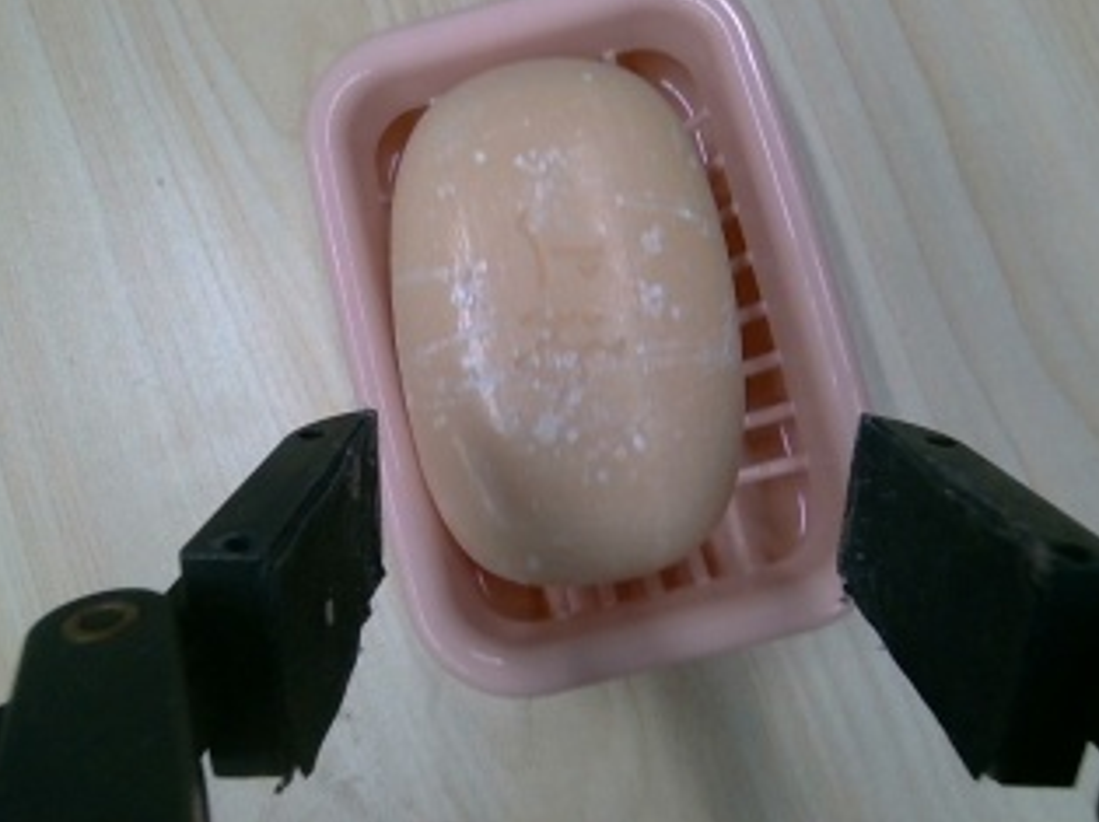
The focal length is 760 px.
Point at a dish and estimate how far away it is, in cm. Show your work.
Position in the image: (796, 526)
Opposite edges: (356, 386), (826, 274)
Span in pixels = √((826 − 356)² + (386 − 274)²) = 483 px
Actual span ≈ 8.5 cm
Distance = focal length × actual span ÷ span in pixels = 760 × 8.5 ÷ 483 = 13.4 cm
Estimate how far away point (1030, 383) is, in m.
0.161
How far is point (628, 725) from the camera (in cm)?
15.9
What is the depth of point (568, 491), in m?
0.121
